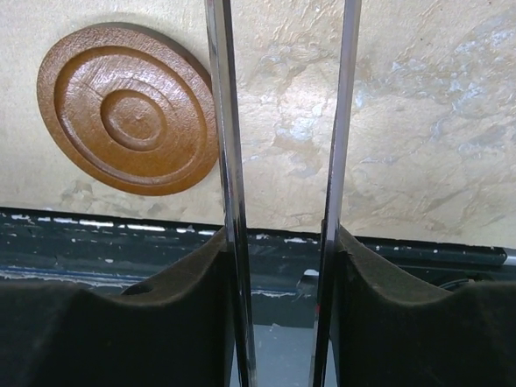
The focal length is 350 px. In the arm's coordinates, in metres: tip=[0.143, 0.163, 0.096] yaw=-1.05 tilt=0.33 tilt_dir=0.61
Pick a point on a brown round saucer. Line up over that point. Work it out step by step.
Brown round saucer: pixel (125, 96)
Where the gripper would land: (288, 138)
Gap right in the image ≈ -0.096 m
Gap up in the image ≈ 0.031 m
Image right, in the arm's axes = (cos(yaw), sin(yaw)) = (cos(-1.05), sin(-1.05)) = (0.498, -0.867)
Image up, in the arm's axes = (-sin(yaw), cos(yaw)) = (0.867, 0.498)
Move = gap right · image right + gap up · image up = -0.096 · (0.498, -0.867) + 0.031 · (0.867, 0.498) = (-0.021, 0.099) m
Target = tip + move = (0.143, 0.163) + (-0.021, 0.099) = (0.122, 0.262) m
Distance to move = √((-0.021)² + 0.099²) = 0.101 m
Already lined up (within 0.02 m)? 0.101 ≥ 0.02, so no
